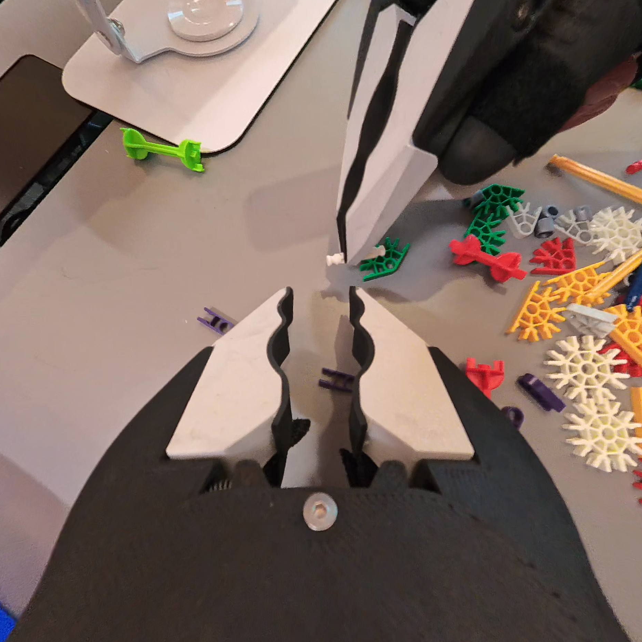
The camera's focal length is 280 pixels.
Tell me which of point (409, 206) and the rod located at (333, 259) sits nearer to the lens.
Closer: the rod located at (333, 259)
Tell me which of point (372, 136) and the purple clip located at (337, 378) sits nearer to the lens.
Closer: point (372, 136)
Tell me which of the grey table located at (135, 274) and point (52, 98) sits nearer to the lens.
Closer: the grey table located at (135, 274)
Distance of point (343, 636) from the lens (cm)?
I'd say 3.7 centimeters.
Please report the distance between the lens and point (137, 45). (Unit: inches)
It's 8.8 inches away.
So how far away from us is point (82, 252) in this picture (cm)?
Close to 19.4 centimeters.
